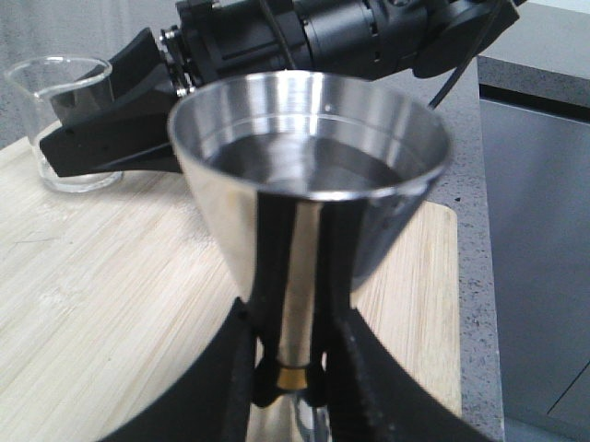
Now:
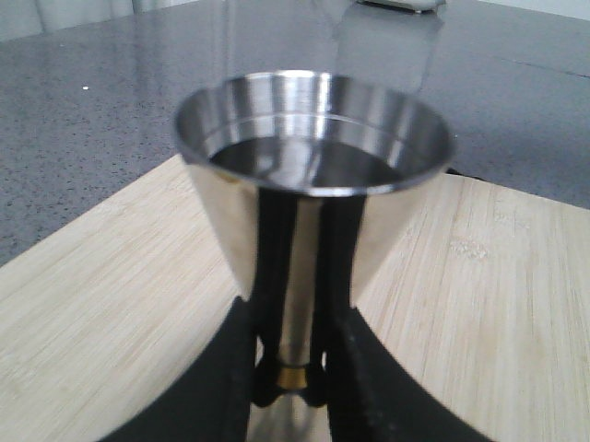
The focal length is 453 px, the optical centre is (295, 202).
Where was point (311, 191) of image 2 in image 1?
moved
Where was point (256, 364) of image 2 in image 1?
on the gripper
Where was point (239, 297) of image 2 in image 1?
on the gripper
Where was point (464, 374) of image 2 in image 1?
hidden
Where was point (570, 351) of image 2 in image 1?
hidden
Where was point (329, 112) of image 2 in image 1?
moved
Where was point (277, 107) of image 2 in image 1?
moved
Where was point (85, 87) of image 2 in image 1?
out of view
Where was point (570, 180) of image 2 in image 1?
hidden
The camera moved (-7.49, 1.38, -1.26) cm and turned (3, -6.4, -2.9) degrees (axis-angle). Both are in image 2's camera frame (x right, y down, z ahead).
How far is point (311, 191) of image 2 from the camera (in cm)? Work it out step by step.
Same point in image 1: it moved, so can't triangulate
Depth by eye: about 6.3 cm
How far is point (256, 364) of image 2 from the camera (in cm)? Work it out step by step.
Same point in image 1: it moves with the camera, so can't triangulate
Depth by eye: about 8.2 cm
